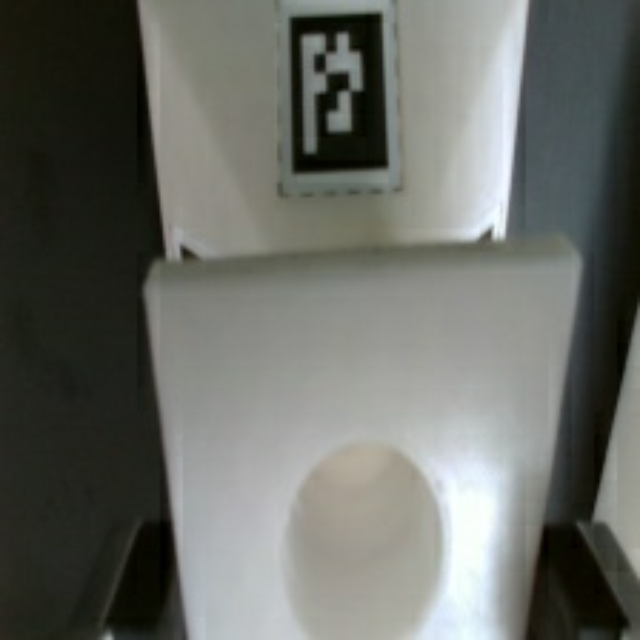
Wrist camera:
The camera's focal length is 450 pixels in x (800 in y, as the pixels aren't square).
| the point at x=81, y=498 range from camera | 14.2 centimeters. |
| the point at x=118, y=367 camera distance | 13.1 centimeters. |
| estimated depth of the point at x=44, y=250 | 12.1 centimeters. |
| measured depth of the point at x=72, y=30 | 10.7 centimeters. |
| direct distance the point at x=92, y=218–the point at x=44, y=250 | 1.4 centimeters. |
